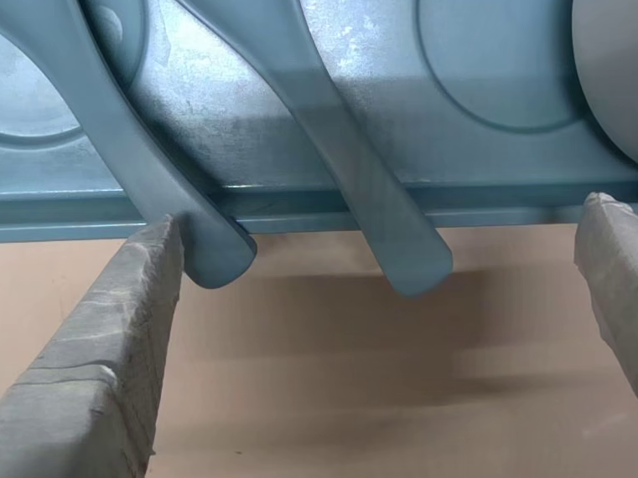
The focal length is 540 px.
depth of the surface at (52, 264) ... 205 millimetres
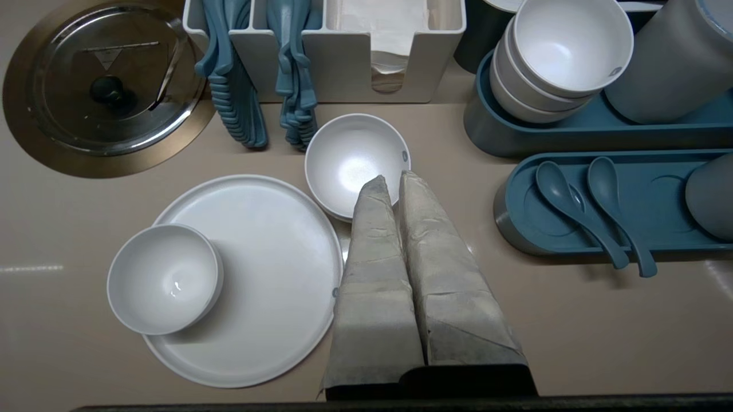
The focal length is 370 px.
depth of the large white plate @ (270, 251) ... 457 millimetres
